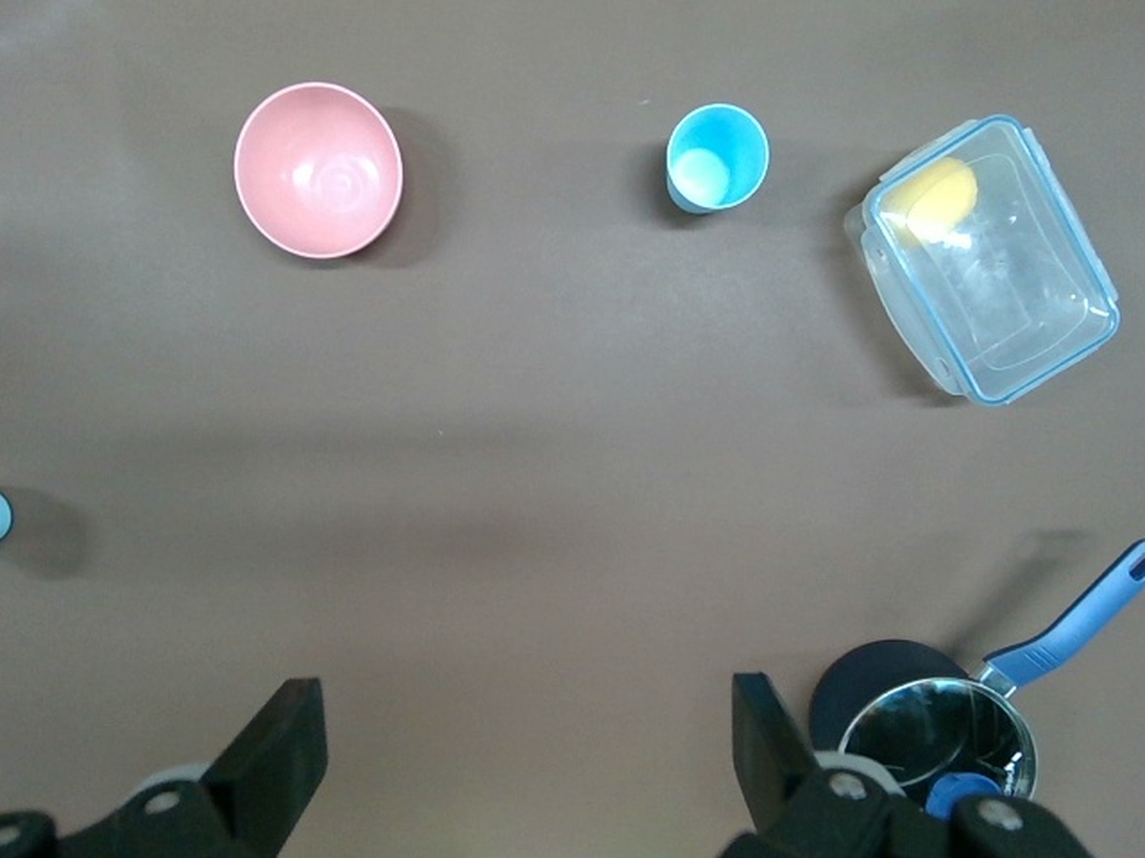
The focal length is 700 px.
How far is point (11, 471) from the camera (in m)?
0.634
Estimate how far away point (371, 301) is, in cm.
60.8
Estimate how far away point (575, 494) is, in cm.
63.0
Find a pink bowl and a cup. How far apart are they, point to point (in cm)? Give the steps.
Pink bowl: at (315, 152), depth: about 57.6 cm
Cup: at (718, 147), depth: about 57.5 cm
Offset in the image plane: about 33.6 cm
Depth offset = 57.6 - 57.5 = 0.1 cm
Total distance = sqrt(offset in the image plane^2 + depth offset^2) = sqrt(33.6^2 + 0.1^2) = 33.6 cm
